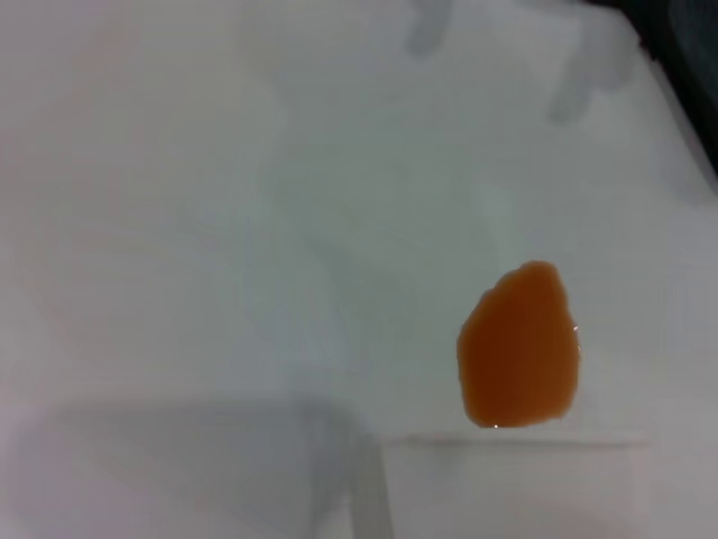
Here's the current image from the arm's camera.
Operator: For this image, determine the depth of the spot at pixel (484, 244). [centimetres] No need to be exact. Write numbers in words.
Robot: Twenty-five centimetres.
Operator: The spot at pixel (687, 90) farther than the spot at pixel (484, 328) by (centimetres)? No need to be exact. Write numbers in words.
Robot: Four centimetres.
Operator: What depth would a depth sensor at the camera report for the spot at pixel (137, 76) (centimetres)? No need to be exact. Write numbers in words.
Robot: Twenty-seven centimetres.
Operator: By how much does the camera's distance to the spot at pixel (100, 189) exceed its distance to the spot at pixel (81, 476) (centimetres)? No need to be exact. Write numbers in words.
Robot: Four centimetres.
